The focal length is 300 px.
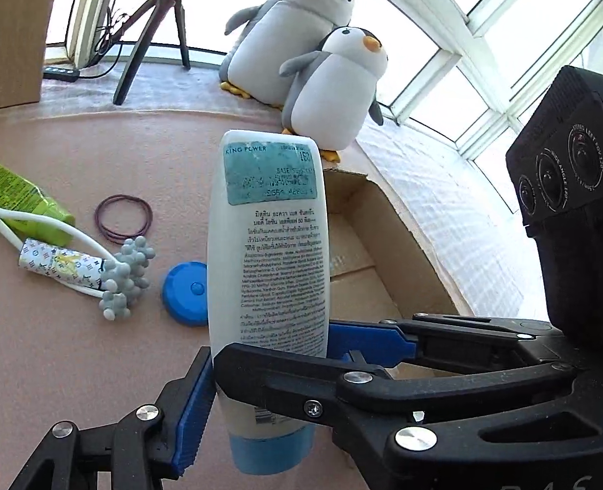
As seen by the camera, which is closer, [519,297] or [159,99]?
[159,99]

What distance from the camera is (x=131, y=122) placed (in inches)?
11.45

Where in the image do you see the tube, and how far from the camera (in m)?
[269,254], 0.090 m

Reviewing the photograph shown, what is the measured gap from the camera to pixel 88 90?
0.29 meters

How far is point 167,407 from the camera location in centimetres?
6.9

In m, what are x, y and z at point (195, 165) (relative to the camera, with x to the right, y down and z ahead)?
(-0.111, -0.087, 0.301)

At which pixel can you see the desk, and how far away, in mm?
[34, 382], 115 mm

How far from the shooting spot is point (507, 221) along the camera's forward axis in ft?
3.93

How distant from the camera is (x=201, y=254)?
24.2 cm

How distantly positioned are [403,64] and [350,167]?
53.5cm

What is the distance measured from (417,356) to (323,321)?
0.05 metres

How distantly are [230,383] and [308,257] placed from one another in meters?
0.05

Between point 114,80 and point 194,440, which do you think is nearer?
point 194,440

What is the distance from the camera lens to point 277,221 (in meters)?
0.09

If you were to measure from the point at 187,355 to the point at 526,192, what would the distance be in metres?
0.21

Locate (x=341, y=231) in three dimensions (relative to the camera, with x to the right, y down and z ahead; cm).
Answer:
(4.7, -1.6, 35.1)

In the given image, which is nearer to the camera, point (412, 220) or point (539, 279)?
point (412, 220)

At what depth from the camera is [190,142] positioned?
318mm

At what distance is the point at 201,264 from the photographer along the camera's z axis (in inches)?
8.75
